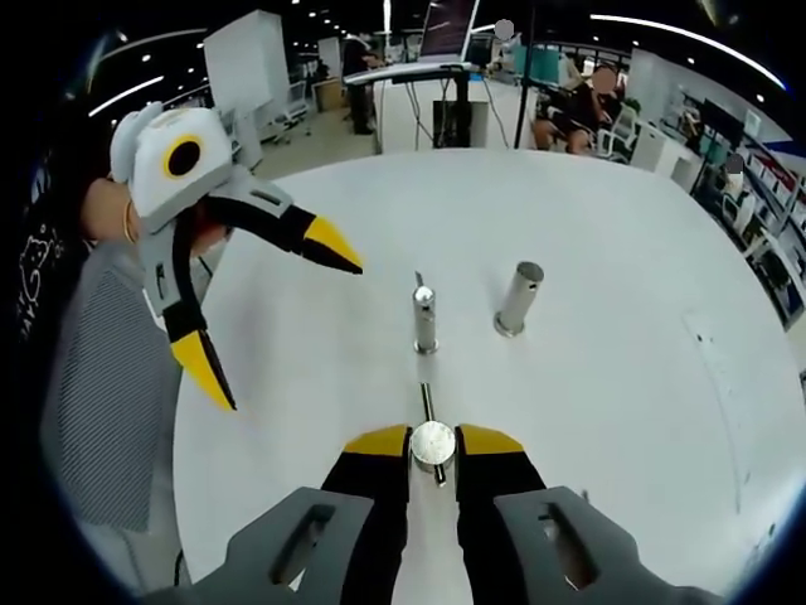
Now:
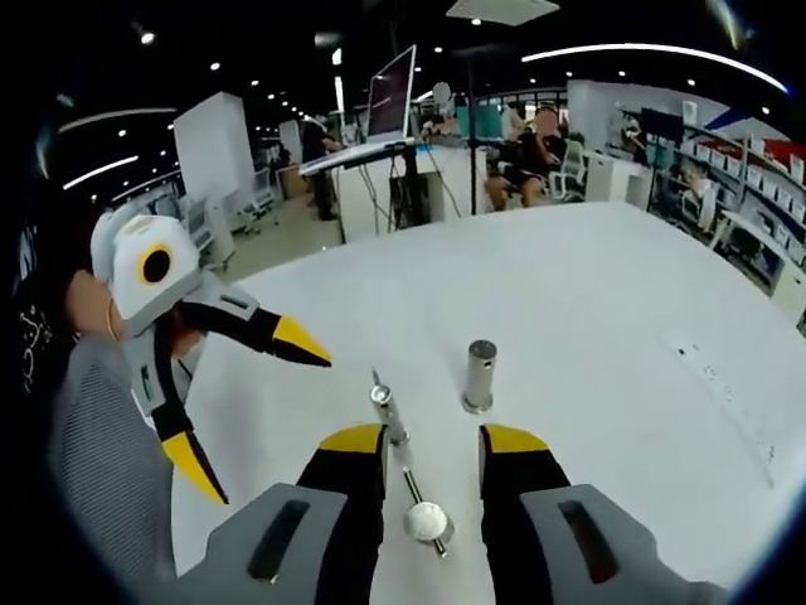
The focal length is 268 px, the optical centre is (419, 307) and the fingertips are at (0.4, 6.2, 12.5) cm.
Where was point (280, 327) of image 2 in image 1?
[313, 226]
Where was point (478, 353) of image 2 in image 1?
[526, 274]
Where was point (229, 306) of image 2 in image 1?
[260, 202]
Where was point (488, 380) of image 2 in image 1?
[526, 305]
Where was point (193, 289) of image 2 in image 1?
[222, 183]
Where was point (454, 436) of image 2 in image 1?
[481, 360]
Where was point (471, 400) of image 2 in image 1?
[504, 322]
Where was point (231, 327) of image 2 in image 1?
[259, 223]
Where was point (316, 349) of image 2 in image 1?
[348, 254]
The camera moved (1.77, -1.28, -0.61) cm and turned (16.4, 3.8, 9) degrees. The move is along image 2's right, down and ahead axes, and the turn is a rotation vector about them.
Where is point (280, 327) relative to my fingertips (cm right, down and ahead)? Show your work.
Match in image 1: (313, 226)
Lens distortion: too large to triangulate
Estimated depth ≈ 17.2 cm
Right of the camera ≈ -9.9 cm
Down from the camera ≈ 1.4 cm
From the fingertips = (right, down, depth) − fingertips = (-9.9, 1.4, 17.2) − (0.4, 6.2, 12.5) = (-10.3, -4.8, 4.7) cm
Would closing now pinch that exact spot? no
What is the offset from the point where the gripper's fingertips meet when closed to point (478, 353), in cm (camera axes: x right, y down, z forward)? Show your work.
Match in image 1: (526, 274)
Lens distortion: too large to triangulate
Estimated depth ≈ 17.0 cm
Right of the camera ≈ 3.9 cm
Down from the camera ≈ 3.0 cm
From the fingertips = (right, down, depth) − fingertips = (3.9, 3.0, 17.0) − (0.4, 6.2, 12.5) = (3.5, -3.2, 4.5) cm
Would closing now pinch that exact spot? no
